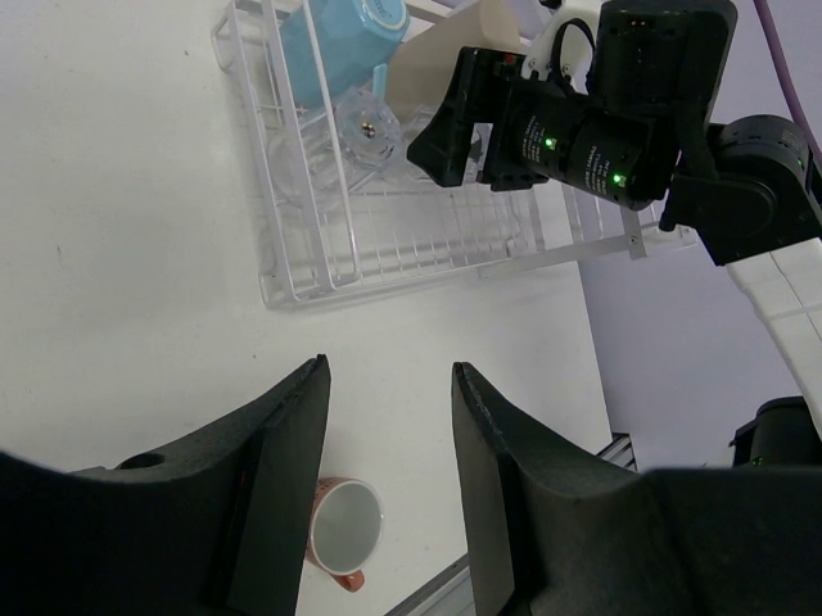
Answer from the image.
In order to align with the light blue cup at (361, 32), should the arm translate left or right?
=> left
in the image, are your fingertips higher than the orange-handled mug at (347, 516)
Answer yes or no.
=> Yes
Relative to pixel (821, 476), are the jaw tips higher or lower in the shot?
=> Higher
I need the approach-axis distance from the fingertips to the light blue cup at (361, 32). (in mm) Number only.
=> 316
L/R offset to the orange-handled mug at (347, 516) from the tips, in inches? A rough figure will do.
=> 2 left
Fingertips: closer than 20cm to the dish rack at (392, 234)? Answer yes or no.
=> No
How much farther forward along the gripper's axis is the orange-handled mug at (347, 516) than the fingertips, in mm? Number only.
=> 51
